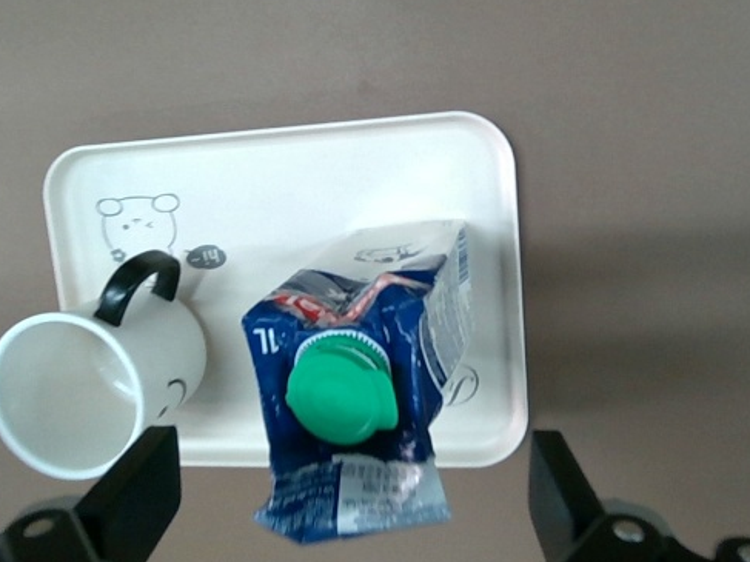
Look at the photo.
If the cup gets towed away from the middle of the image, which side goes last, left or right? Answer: right
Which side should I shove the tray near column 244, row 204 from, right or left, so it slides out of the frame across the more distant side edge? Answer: left
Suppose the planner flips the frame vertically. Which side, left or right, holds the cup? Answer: left
